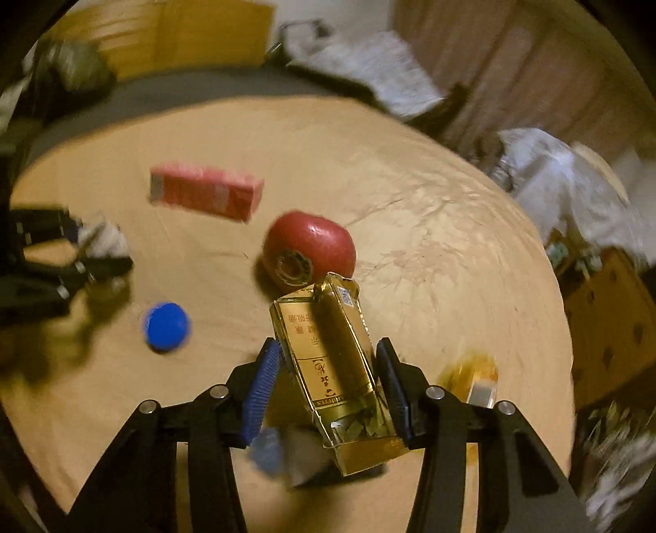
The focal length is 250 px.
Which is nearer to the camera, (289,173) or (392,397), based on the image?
(392,397)

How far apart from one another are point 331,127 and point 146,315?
0.639m

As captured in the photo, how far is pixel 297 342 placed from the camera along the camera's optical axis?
0.119 m

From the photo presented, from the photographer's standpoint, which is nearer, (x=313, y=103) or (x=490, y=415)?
(x=490, y=415)

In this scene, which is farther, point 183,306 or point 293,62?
point 293,62

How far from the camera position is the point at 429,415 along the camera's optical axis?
0.069 metres

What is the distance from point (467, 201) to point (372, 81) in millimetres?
1437

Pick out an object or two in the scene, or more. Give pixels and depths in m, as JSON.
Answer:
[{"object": "gold box", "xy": [332, 369], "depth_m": 0.116}]

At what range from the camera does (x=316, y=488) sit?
122mm

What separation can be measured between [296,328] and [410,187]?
0.450 metres

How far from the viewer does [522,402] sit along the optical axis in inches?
8.36

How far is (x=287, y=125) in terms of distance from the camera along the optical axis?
51.1cm

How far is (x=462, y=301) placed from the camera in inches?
11.52

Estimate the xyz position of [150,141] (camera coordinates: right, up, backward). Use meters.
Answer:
(-0.326, 0.249, -0.321)

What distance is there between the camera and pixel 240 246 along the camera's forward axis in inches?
9.17

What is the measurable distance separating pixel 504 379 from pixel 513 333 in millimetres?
94

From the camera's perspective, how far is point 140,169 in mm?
263

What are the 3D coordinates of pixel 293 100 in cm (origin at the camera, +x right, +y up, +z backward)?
(-12.6, 62.9, -72.3)
